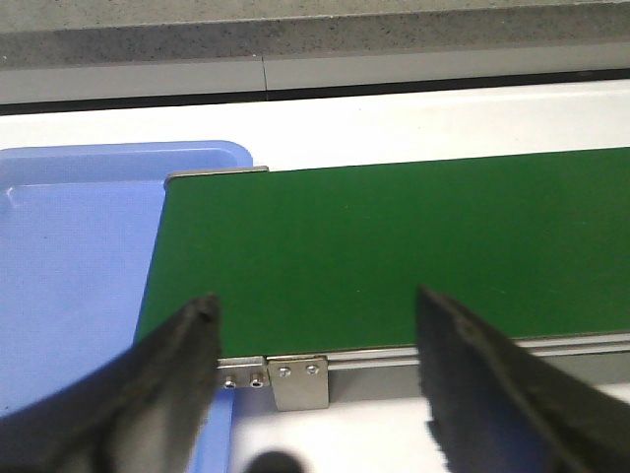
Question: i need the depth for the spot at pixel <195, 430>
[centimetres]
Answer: about 9.9 cm

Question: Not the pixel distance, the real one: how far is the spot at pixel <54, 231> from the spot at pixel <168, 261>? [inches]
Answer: about 6.4 in

